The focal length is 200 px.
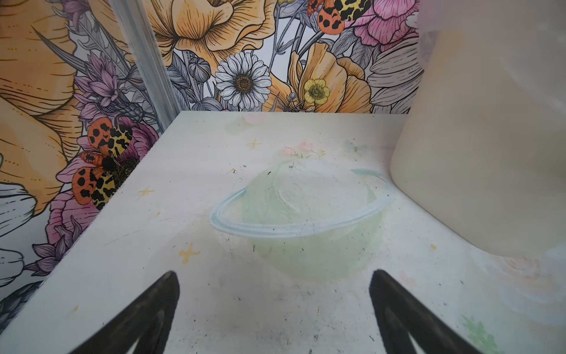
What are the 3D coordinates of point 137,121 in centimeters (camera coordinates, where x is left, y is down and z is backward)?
(28.8, -9.4, -41.4)

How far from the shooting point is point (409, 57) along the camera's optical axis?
1.310 ft

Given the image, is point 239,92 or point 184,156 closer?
point 184,156

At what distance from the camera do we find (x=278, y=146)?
38.5 centimetres

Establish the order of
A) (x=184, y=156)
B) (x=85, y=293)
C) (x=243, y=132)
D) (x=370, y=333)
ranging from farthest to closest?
(x=243, y=132), (x=184, y=156), (x=85, y=293), (x=370, y=333)

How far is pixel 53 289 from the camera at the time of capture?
0.216 meters

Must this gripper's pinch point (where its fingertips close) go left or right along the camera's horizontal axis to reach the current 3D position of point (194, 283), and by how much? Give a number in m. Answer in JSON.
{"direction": "left", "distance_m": 0.088}

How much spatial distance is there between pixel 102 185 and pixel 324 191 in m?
0.369

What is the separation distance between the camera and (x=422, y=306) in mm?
71

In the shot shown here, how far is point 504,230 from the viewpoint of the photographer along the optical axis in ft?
0.669

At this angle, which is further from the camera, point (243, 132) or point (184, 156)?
point (243, 132)

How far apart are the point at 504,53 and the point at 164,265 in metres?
0.349

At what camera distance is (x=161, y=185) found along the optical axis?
1.050ft

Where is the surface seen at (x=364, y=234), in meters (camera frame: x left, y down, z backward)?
(-0.112, 0.076, -0.252)

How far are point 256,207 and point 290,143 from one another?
15.4 centimetres

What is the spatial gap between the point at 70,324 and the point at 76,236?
0.150m

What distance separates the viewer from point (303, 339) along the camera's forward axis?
0.182m

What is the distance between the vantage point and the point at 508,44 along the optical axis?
129 millimetres

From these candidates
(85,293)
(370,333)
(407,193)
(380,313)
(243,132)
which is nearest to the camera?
(380,313)

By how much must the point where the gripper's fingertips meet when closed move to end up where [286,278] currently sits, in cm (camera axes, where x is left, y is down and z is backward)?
(-1.2, 6.0, -12.4)

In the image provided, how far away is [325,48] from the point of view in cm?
40.1

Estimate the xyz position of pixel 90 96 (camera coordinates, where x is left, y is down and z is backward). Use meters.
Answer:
(0.293, -0.109, -0.312)

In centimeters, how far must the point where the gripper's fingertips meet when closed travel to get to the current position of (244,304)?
13.6

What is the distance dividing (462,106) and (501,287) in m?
0.181

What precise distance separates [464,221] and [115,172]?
1.746ft

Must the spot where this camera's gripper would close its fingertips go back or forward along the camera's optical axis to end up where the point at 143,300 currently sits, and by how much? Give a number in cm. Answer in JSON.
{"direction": "back", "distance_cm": 1.8}

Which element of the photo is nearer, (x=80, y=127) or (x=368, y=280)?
(x=368, y=280)
